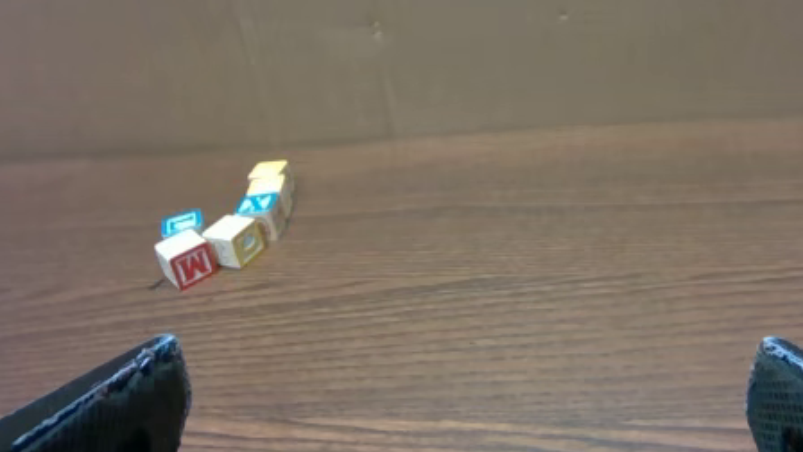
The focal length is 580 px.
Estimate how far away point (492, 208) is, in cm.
49.3
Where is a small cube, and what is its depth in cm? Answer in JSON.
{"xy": [189, 264], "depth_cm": 43.9}
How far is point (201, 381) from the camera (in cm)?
35.2
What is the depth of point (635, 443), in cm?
28.0
